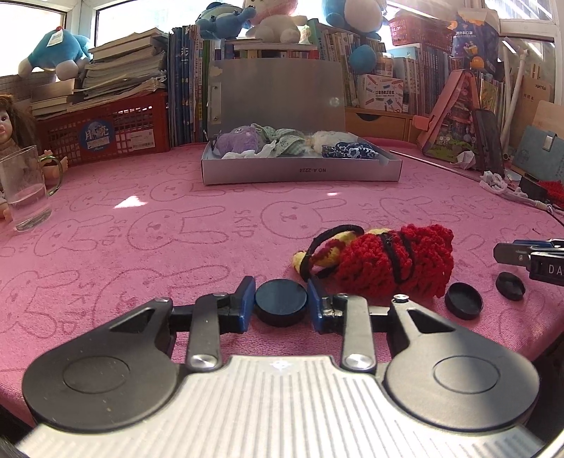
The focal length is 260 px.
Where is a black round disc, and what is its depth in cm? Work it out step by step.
Location: (281, 299)
Endpoints: (279, 327), (283, 278)
Size in pixels = sqrt((283 - 279)^2 + (327 - 278)^2) = 49 px
True size: about 2.9 cm
Depth = focal length * true size / size in pixels = 260 * 2.9 / 49 = 15.4 cm
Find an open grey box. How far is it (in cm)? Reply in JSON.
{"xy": [300, 173], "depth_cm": 35.8}
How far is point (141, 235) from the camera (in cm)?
23.4
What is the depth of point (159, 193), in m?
0.33
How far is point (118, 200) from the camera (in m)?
0.30
